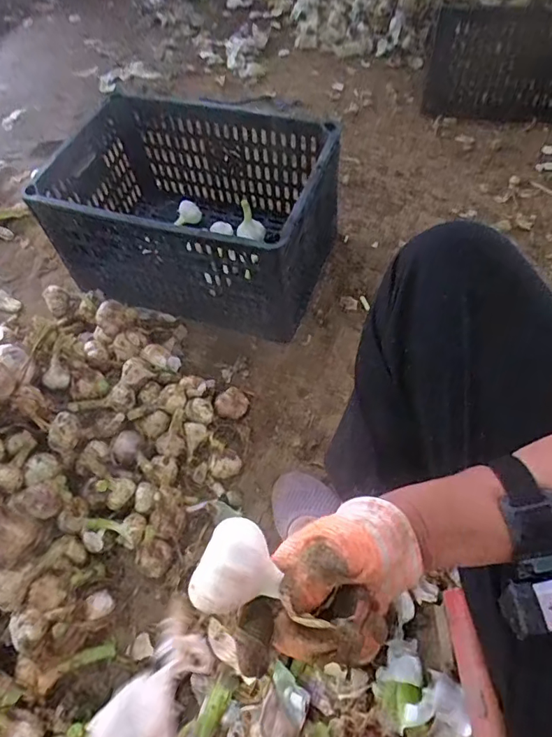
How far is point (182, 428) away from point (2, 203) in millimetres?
732

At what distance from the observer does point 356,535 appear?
0.306 meters

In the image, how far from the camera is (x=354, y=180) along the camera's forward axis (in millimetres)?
1091

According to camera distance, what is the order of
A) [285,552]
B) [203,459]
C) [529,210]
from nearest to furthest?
[285,552]
[203,459]
[529,210]

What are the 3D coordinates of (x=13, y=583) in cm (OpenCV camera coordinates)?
(-31.5, 25.8, 59.2)

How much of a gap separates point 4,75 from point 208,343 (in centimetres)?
117.2

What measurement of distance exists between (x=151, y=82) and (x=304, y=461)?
44.93 inches

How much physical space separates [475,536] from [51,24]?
2008mm

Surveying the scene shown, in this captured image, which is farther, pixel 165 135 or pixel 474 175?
pixel 474 175

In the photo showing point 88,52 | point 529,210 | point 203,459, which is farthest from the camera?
point 88,52

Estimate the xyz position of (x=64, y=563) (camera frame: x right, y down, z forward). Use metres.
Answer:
(-0.278, 0.256, 0.648)

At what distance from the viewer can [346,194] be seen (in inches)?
41.38

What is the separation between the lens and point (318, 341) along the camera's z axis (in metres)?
0.851

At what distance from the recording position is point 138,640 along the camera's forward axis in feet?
2.031

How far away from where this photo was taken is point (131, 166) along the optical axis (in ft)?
3.229

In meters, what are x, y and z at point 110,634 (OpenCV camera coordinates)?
(-0.205, 0.330, 0.611)

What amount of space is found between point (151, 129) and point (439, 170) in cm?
61.9

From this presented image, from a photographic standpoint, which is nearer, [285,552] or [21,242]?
[285,552]

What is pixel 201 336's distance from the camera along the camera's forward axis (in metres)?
0.896

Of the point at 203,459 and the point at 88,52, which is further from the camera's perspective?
the point at 88,52

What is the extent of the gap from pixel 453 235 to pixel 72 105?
1.274 m

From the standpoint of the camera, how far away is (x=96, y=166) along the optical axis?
0.896 m

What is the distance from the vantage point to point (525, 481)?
13.13 inches
